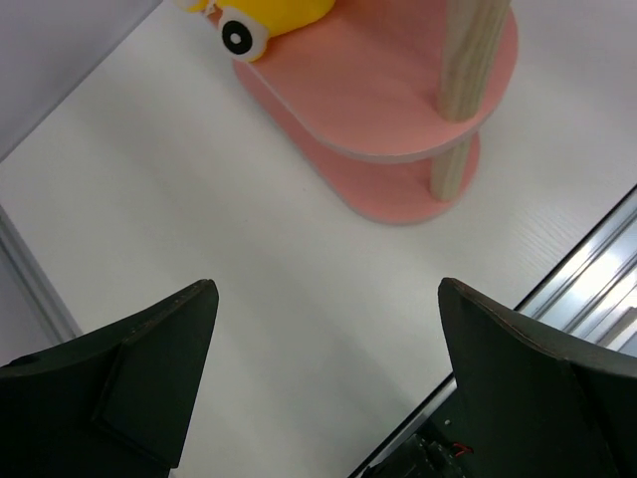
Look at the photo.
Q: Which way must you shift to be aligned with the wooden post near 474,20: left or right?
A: right
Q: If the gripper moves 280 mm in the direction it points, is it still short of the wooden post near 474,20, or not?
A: no
